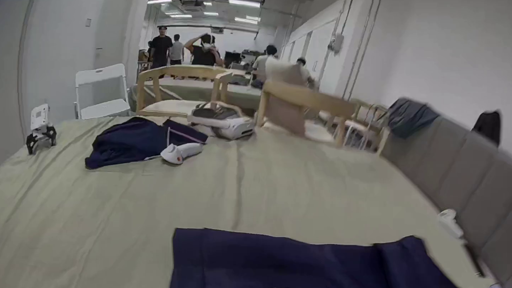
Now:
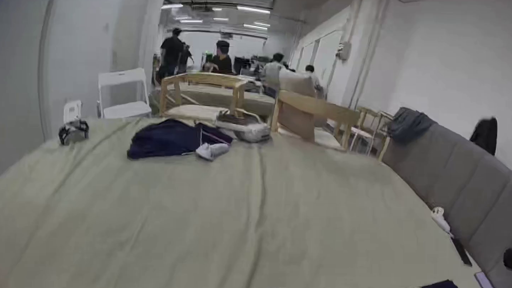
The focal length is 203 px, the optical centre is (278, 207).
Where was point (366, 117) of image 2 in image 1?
[361, 110]
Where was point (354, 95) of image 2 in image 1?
[347, 87]
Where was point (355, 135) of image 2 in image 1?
[349, 129]
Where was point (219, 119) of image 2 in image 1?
[194, 114]
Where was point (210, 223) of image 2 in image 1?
[163, 253]
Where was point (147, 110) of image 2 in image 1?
[126, 107]
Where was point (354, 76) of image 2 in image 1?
[347, 68]
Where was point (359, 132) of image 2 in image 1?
[353, 125]
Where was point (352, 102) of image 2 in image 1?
[346, 94]
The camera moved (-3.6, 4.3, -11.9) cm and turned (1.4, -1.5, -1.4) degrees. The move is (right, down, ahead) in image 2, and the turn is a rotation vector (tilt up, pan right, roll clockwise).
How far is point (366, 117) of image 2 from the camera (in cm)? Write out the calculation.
Same point in image 1: (361, 110)
Lens distortion: too large to triangulate
Depth ≈ 293.3 cm
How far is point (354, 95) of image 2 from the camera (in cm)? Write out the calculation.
Same point in image 1: (347, 87)
Lens distortion: too large to triangulate
Depth ≈ 330.0 cm
